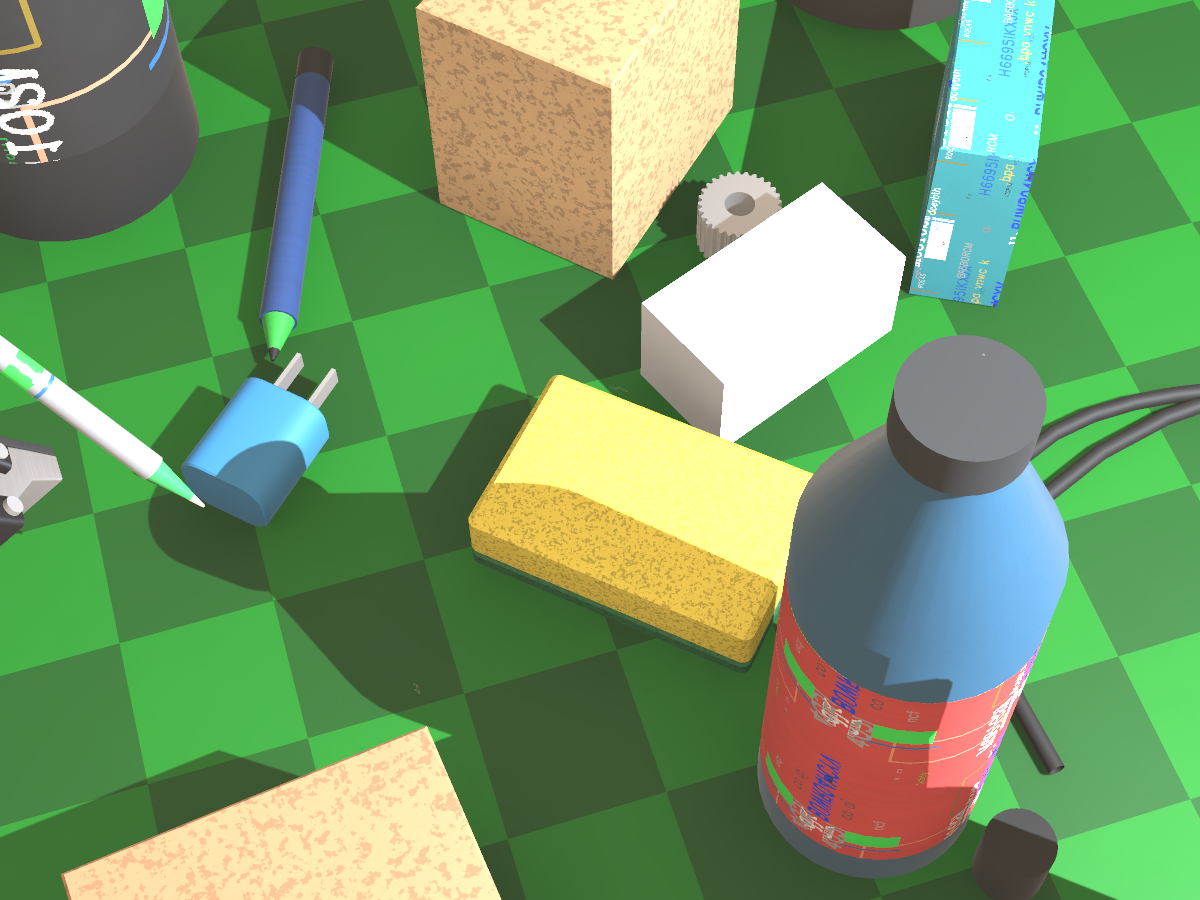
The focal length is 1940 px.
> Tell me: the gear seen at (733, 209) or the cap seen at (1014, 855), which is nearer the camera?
It looks like the cap is nearer.
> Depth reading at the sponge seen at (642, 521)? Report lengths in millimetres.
That's 562 millimetres.
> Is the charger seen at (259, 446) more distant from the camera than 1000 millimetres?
No
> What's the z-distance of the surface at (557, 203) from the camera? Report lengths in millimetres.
The surface at (557, 203) sits about 620 millimetres away.
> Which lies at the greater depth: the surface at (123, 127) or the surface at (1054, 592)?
The surface at (123, 127) is further away.
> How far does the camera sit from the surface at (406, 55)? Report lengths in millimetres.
It's roughly 692 millimetres from the lens.
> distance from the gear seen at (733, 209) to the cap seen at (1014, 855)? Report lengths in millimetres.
~236 millimetres
